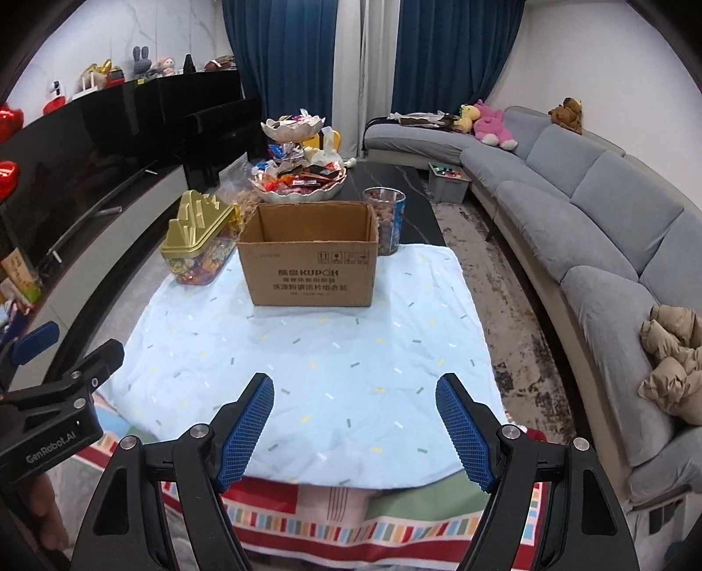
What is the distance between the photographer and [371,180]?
990 mm

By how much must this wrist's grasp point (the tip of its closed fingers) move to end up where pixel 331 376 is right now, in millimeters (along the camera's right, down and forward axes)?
(-39, 80, 283)

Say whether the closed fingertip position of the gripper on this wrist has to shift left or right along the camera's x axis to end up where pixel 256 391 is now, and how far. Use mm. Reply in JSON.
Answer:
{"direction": "left", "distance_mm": 41}

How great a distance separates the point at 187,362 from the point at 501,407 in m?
0.548

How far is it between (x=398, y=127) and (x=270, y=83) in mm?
1410

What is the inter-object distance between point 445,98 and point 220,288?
2.780 metres

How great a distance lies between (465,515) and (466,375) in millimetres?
233

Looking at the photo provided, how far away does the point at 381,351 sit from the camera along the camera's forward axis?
448 mm

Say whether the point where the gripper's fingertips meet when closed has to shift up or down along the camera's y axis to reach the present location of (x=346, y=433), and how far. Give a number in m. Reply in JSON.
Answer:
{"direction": "down", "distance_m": 0.147}

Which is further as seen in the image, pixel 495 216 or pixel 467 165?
pixel 467 165

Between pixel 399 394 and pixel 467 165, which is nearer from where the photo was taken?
pixel 399 394

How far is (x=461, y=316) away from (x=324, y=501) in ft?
1.378

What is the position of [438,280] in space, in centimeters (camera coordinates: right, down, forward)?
(18.5, -4.8, 57.6)

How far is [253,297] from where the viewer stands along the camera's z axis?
491 mm

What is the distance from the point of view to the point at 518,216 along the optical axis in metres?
1.001

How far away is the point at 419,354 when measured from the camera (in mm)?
445

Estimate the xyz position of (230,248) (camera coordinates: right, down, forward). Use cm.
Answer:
(-31.5, -13.6, 62.5)

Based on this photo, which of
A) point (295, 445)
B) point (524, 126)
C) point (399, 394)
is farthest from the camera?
point (524, 126)

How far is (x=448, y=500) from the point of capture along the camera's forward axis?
26.3 centimetres

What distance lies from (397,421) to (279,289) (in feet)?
0.984

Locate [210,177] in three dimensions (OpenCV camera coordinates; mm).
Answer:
(-1260, -1084, 1933)

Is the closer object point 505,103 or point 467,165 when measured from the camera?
point 467,165

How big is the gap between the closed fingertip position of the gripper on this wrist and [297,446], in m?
0.272

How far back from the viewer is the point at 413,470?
30.8 centimetres

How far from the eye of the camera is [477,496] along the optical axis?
0.258m

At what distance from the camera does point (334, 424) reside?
35.7 cm

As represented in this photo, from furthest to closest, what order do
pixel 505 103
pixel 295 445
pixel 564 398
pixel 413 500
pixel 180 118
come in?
1. pixel 505 103
2. pixel 180 118
3. pixel 564 398
4. pixel 295 445
5. pixel 413 500
